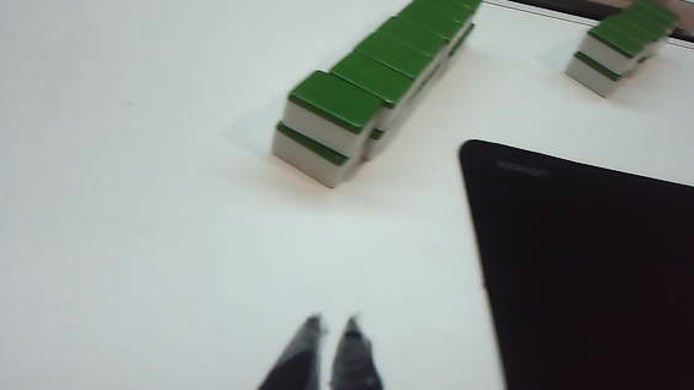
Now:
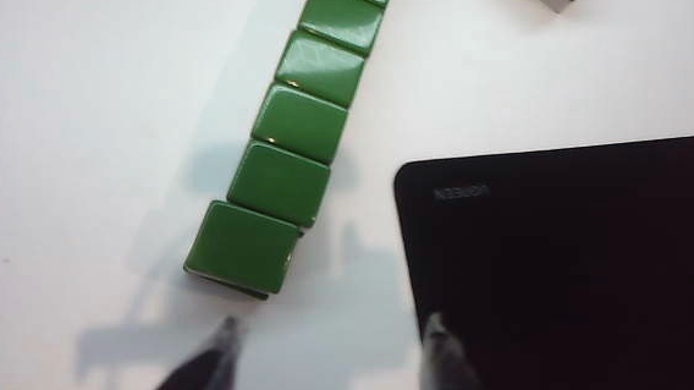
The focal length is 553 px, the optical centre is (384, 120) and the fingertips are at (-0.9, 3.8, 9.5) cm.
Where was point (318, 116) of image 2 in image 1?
[407, 53]
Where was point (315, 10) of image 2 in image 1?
[411, 12]
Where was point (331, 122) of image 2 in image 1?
[417, 59]
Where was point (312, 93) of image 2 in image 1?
[404, 42]
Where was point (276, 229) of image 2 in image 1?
[366, 97]
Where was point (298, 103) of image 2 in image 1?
[393, 43]
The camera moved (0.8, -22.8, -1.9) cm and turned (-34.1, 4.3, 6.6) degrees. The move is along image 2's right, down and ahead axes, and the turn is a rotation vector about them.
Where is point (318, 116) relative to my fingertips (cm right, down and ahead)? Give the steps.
In image 1: (407, 53)
Lens distortion: small
Without the rotation = (407, 53) rotated by (34.1, -4.3, -6.6) degrees = (331, -361)
Parallax in y = -361 - 116 = -477 px
Pixels from centre = -361 - 120 = -481 px
Depth = (focal length · move down - pixels from centre · move ahead) / parallax = (553 · (-22.8) - (-481) · (-1.9)) / (-477) = (-12608.4 - 913.9) / (-477) = -13522.3 / (-477) = 28.3 cm
Right of the camera = (x - centre x) · depth / focal length = (318 - 384) · 28.3 / 553 = -3.4 cm
Down from the camera = (y - centre y) · depth / focal length = (116 - 120) · 28.3 / 553 = -0.2 cm
Offset = (right, down, depth) - fingertips = (-3.4, -0.2, 28.3) - (-0.9, 3.8, 9.5) = (-2.5, -4.0, 18.8) cm
Between the fingers? no
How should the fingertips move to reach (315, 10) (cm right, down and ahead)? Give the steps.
In image 1: (411, 12)
Lens distortion: small
Without the rotation = (411, 12) rotated by (34.1, -4.3, -6.6) degrees = (328, -436)
Parallax in y = -436 - 10 = -446 px
Pixels from centre = -436 - 120 = -556 px
Depth = (focal length · move down - pixels from centre · move ahead) / parallax = (553 · (-22.8) - (-556) · (-1.9)) / (-446) = (-12608.4 - 1056.4) / (-446) = -13664.8 / (-446) = 30.6 cm
Right of the camera = (x - centre x) · depth / focal length = (315 - 384) · 30.6 / 553 = -3.8 cm
Down from the camera = (y - centre y) · depth / focal length = (10 - 120) · 30.6 / 553 = -6.1 cm
Offset = (right, down, depth) - fingertips = (-3.8, -6.1, 30.6) - (-0.9, 3.8, 9.5) = (-2.9, -9.9, 21.1) cm
Between the fingers? no
